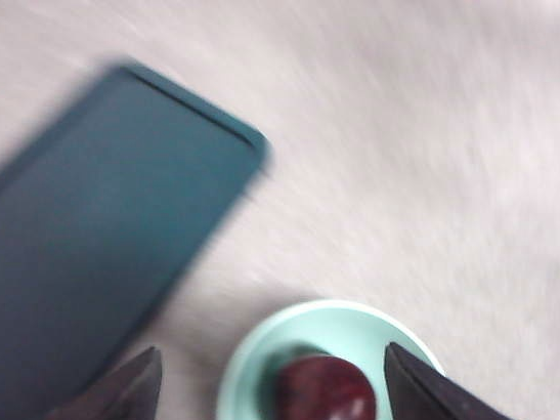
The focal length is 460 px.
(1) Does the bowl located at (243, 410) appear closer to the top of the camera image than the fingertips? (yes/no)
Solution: No.
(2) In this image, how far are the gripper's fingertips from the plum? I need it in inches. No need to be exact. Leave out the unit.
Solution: 5
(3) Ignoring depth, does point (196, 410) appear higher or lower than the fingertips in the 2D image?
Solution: Lower.
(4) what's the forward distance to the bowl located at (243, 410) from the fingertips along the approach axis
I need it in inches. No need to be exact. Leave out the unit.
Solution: 5
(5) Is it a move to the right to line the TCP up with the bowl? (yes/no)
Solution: No.
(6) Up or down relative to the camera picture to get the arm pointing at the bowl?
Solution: down
